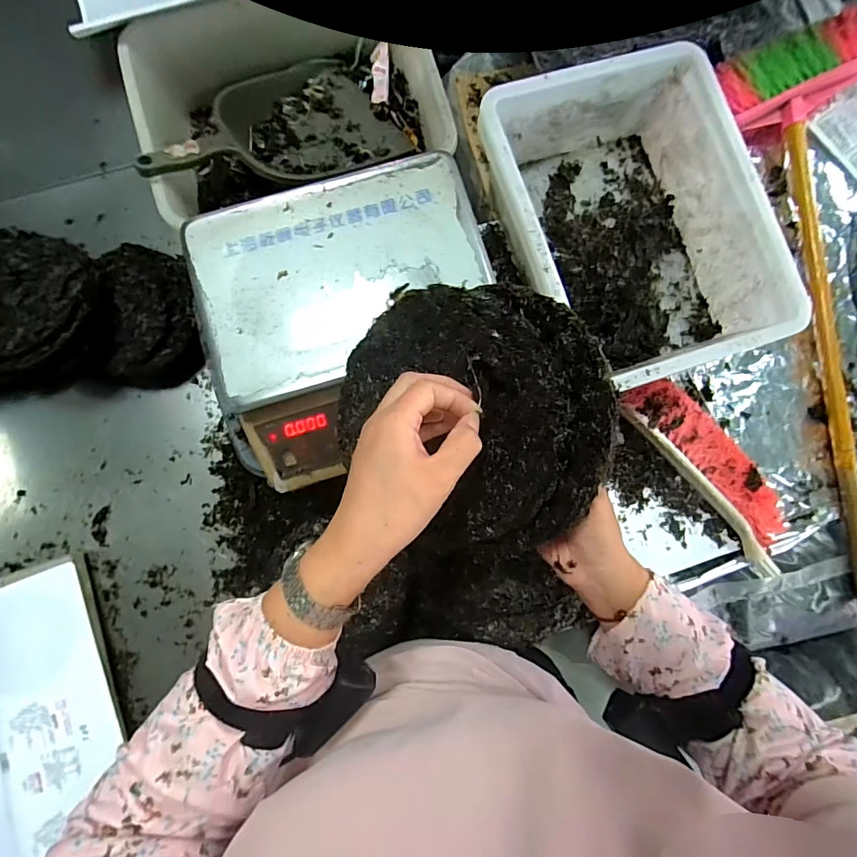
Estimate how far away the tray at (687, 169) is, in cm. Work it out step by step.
Edge pixels: (575, 65), (696, 368)
Real span parallel to the image plane ≈ 40.5 cm
Span in the image = √((696 − 575)² + (368 − 65)²) = 326 px
Focal length ≈ 450 px
Distance from the camera = focal length × real span / span in the image = 450 × 40.5 / 326 = 55.9 cm
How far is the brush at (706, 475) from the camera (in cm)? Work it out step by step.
Edge pixels: (624, 392), (779, 573)
Real span parallel to the image plane ≈ 30.5 cm
Span in the image = √((779 − 624)² + (573 − 392)²) = 238 px
Distance from the camera = focal length × real span / span in the image = 450 × 30.5 / 238 = 57.7 cm
